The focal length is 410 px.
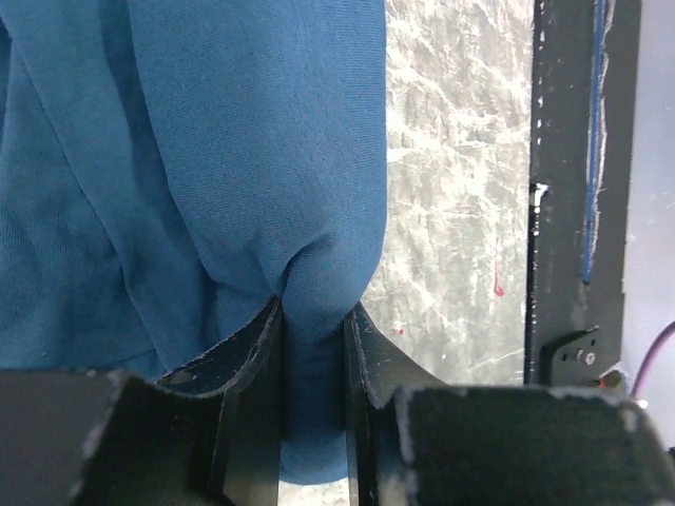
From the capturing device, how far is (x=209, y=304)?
149mm

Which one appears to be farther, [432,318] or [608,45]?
[608,45]

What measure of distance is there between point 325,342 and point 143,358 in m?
0.07

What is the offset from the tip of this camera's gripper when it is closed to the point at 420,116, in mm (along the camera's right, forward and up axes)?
(50, 66, 91)

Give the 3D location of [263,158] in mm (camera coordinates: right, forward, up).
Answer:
(-20, 114, 27)

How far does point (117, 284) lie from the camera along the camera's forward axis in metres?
0.14

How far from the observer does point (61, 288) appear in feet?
0.42

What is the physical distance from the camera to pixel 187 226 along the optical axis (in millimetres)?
131

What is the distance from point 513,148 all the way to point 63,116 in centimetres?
23.7

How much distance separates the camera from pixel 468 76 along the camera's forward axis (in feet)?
0.75

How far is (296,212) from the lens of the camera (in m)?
0.12

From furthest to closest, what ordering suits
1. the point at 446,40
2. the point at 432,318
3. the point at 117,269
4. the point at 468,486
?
the point at 432,318 → the point at 446,40 → the point at 117,269 → the point at 468,486

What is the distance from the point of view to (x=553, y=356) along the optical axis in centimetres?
30.7

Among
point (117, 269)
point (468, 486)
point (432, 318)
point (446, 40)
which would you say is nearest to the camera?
point (468, 486)

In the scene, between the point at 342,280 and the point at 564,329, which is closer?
the point at 342,280

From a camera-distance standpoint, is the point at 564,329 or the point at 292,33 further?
the point at 564,329

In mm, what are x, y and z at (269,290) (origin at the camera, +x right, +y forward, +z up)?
(-22, 134, -11)

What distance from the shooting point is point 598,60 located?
285mm

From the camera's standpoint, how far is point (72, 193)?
12.8 centimetres

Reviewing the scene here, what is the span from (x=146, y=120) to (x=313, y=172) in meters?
0.06

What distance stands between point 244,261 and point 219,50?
60 mm

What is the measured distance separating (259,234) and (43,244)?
68 millimetres

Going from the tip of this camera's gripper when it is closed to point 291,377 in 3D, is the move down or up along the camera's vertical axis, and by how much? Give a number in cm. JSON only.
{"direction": "down", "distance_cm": 1.9}

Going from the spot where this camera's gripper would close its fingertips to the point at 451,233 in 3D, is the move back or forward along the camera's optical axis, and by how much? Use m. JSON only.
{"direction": "forward", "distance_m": 0.091}

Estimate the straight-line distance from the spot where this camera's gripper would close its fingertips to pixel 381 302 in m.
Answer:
0.08

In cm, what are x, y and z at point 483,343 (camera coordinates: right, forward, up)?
(9.7, 27.1, -5.8)

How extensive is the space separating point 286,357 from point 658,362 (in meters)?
0.45
